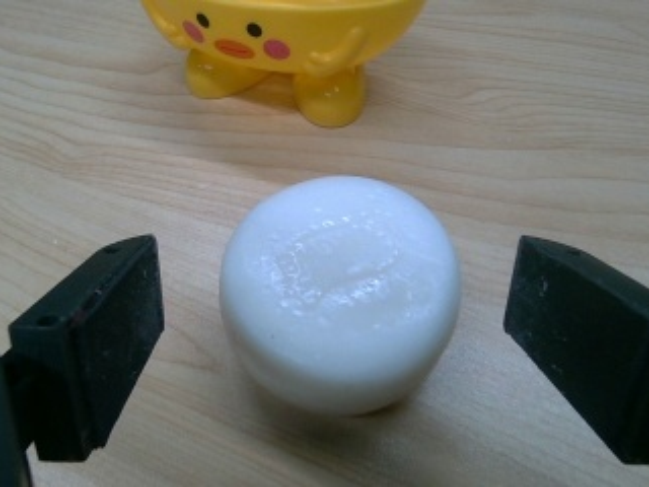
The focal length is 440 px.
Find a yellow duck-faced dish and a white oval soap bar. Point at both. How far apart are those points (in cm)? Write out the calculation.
Yellow duck-faced dish: pixel (311, 39), depth ≈ 15.4 cm
White oval soap bar: pixel (341, 268), depth ≈ 11.3 cm
Gap across the image ≈ 7.8 cm
Depth gap = 15.4 - 11.3 = 4.1 cm
Straight-line distance = √(gap across the image² + depth gap²) = √(7.8² + 4.1²) = 8.8 cm
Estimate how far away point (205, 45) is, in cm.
17.1
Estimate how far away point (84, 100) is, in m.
0.216
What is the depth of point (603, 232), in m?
0.156
